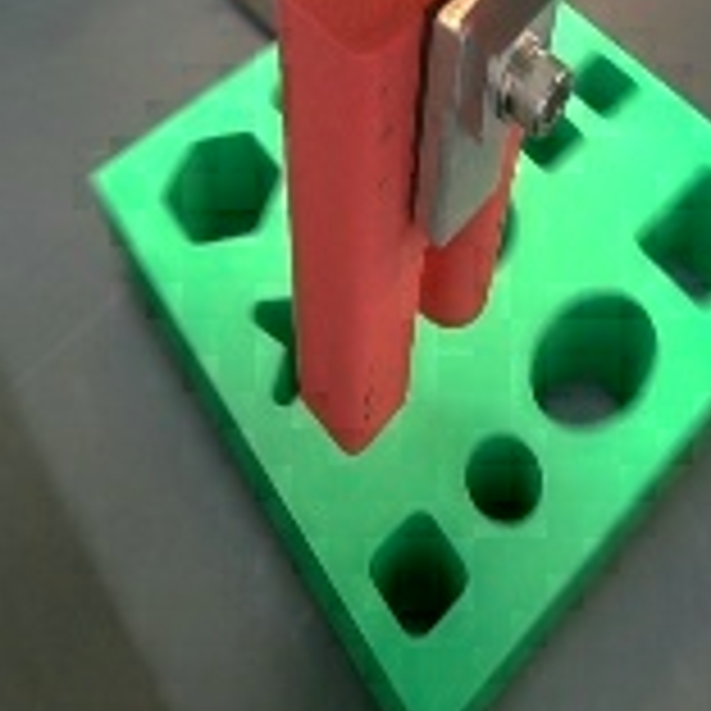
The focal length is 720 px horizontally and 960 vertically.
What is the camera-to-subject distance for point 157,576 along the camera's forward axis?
0.29 metres

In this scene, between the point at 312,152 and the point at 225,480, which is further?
the point at 225,480

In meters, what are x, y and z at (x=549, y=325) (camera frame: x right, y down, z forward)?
(0.076, -0.009, 0.281)

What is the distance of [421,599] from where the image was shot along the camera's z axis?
27.8 centimetres

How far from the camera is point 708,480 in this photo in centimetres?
30.4

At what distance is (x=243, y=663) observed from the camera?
280 millimetres

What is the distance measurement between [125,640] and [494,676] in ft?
0.46

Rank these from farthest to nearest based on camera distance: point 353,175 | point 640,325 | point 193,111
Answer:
point 193,111, point 640,325, point 353,175

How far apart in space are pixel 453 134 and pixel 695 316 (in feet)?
0.64

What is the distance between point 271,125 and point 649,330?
178 millimetres

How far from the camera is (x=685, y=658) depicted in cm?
27.5

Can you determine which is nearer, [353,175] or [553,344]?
[353,175]

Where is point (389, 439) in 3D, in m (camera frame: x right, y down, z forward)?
(0.012, 0.022, 0.261)

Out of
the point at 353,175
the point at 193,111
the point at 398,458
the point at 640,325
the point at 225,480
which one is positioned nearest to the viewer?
the point at 353,175

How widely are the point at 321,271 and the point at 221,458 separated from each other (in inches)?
7.08

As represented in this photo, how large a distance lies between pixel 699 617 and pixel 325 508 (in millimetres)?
151

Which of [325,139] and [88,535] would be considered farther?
[88,535]

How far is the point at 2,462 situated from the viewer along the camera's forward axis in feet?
0.97

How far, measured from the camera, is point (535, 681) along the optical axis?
274 mm

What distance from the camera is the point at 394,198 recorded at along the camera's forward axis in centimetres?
13.4

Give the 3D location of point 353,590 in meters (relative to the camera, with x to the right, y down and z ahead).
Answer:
(-0.001, 0.058, 0.240)

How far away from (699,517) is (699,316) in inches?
2.56

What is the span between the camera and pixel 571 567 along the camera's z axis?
9.44 inches
